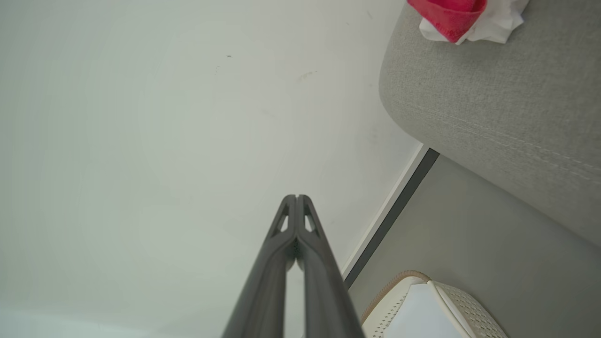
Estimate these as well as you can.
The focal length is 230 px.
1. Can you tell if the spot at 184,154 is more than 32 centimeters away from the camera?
yes
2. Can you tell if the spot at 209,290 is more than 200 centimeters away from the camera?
no
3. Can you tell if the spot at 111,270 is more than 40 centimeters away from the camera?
yes
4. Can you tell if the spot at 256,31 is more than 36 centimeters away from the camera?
yes
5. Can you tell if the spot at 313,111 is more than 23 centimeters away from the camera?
yes
